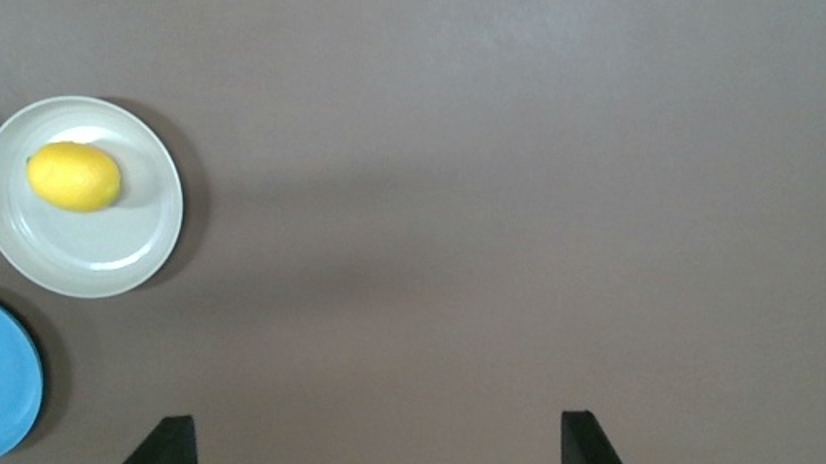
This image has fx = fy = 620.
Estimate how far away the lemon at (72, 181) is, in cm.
55.5
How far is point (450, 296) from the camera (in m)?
0.625
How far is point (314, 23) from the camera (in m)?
0.584
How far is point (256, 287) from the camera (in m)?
0.627
